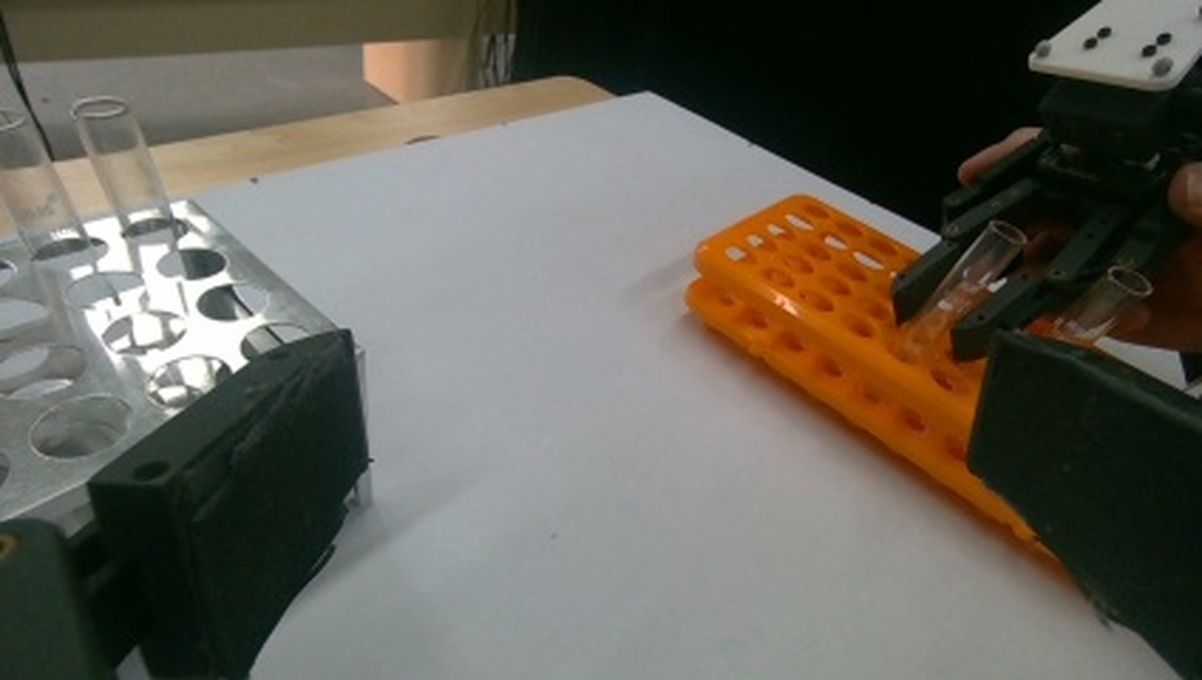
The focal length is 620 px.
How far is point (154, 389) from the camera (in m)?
0.154
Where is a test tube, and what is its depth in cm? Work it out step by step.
Location: (996, 247)
Edge pixels: (906, 357), (1012, 228)
Apparent size = √((1012 − 906)² + (357 − 228)²) = 167 px
Actual size ≈ 6.8 cm
Depth = focal length × actual size ÷ apparent size = 620 × 6.8 ÷ 167 = 25.2 cm
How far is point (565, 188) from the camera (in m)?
0.435
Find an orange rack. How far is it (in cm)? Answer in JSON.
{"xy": [798, 264], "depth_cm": 32.9}
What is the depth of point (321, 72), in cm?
216.9
